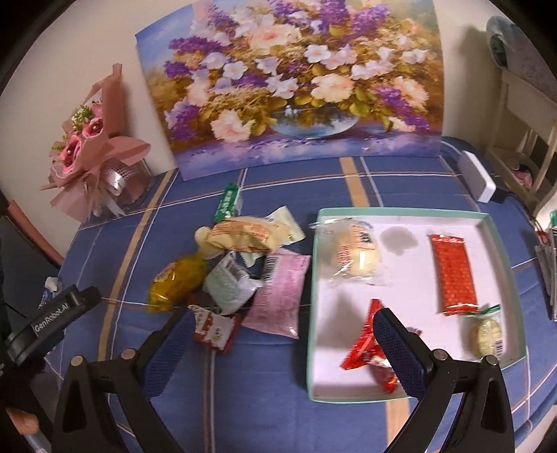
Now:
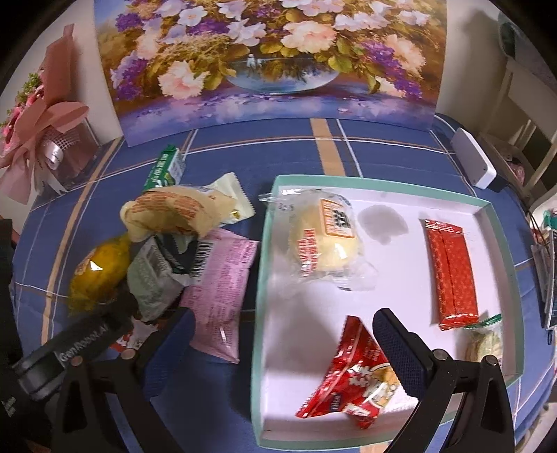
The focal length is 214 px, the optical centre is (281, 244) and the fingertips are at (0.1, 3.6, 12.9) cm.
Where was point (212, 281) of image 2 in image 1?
[280, 282]
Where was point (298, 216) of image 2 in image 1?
[336, 237]
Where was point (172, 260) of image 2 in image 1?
[246, 270]
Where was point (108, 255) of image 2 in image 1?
[187, 267]
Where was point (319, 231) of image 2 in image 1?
[351, 246]
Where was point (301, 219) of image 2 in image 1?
[339, 239]
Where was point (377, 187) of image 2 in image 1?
[394, 213]
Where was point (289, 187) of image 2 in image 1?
[329, 217]
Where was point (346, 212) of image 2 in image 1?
[369, 233]
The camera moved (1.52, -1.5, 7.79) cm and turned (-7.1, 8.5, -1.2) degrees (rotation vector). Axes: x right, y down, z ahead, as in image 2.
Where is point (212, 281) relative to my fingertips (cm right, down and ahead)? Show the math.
Match in image 1: (280, 282)
Lens distortion: too large to triangulate
Depth by eye ≈ 14.8 cm
Right of the camera ≈ -5.1 cm
Down from the camera ≈ 2.7 cm
Offset = (right, down, depth) − fingertips = (-5.1, 2.7, 14.8) − (0.1, 3.6, 12.9) = (-5.2, -0.9, 1.9) cm
Between the fingers? no
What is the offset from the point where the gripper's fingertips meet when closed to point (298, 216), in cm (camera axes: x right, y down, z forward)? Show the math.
Match in image 1: (336, 237)
Lens distortion: small
With the camera's turn undone = (336, 237) rotated by (7.1, -8.5, 1.2) degrees = (304, 212)
Disparity in x = 304 − 298 = 6 px, too small to triangulate
Depth by eye ≈ 15.0 cm
Right of the camera = (x − centre x) × depth ÷ focal length = (298 − 281) × 15.0 ÷ 214 = 1.2 cm
Down from the camera = (y − centre y) × depth ÷ focal length = (216 − 244) × 15.0 ÷ 214 = -2.0 cm
Offset = (right, down, depth) − fingertips = (1.2, -2.0, 15.0) − (0.1, 3.6, 12.9) = (1.1, -5.6, 2.1) cm
Between the fingers? no
